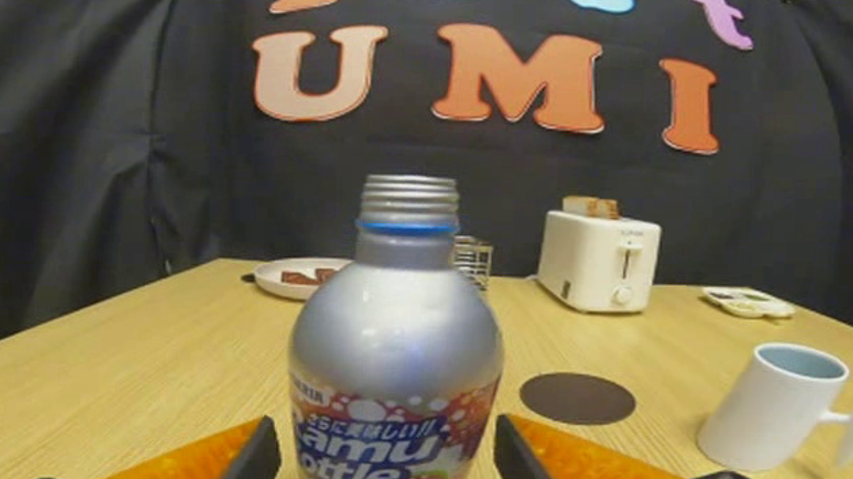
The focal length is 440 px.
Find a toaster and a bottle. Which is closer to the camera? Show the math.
Toaster: at (599, 259), depth ≈ 52.9 cm
Bottle: at (394, 375), depth ≈ 11.4 cm
Compare the depths: 11.4 < 52.9
Closer to the camera: bottle
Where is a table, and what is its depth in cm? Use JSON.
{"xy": [103, 375], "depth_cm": 31.0}
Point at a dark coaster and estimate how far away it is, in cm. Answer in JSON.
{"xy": [577, 398], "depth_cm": 30.9}
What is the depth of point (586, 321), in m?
0.519
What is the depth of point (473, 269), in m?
0.627
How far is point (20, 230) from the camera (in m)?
0.686
